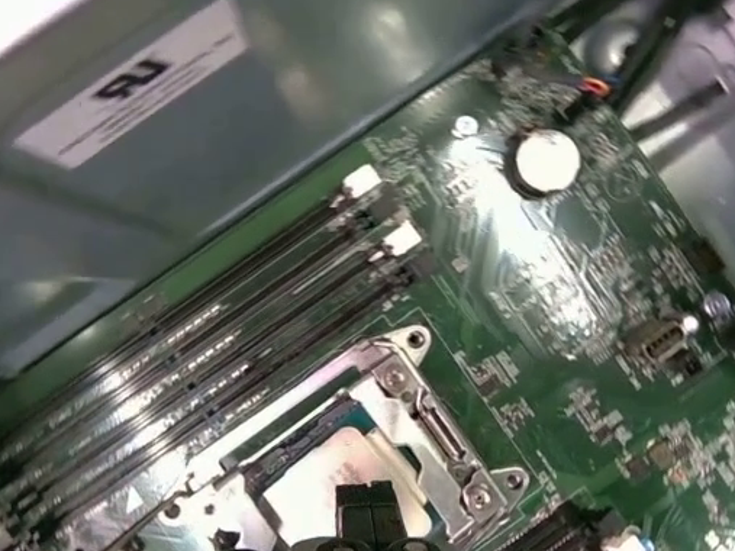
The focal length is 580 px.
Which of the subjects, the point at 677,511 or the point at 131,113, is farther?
the point at 677,511

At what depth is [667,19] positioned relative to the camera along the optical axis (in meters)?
0.20

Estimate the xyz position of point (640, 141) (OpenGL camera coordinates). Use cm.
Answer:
(9.5, 4.7, -20.7)

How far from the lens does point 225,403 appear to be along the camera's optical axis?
17.7cm

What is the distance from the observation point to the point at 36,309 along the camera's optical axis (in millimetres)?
136

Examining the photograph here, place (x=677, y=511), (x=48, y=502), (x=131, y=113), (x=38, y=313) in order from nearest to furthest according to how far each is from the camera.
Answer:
(x=131, y=113), (x=38, y=313), (x=48, y=502), (x=677, y=511)

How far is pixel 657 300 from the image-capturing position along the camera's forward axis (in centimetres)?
19.2

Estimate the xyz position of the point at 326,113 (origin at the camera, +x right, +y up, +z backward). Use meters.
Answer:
(-0.010, 0.040, -0.143)

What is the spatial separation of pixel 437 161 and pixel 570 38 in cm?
7.2

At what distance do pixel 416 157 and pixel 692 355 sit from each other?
106 millimetres

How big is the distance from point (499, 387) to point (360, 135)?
0.301ft

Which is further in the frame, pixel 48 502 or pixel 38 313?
pixel 48 502

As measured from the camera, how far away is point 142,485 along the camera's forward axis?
176 millimetres

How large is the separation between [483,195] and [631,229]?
0.164ft

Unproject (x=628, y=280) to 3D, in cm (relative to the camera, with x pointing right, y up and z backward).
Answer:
(8.5, -0.2, -19.1)

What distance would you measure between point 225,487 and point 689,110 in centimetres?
20.4

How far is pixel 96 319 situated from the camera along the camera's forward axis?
174 mm

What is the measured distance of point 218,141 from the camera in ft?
0.36

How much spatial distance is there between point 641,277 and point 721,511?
0.267 ft

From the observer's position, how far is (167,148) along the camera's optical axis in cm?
9.5

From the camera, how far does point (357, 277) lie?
0.591 feet

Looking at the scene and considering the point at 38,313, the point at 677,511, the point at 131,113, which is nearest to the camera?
the point at 131,113

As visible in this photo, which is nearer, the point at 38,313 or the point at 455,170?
the point at 38,313
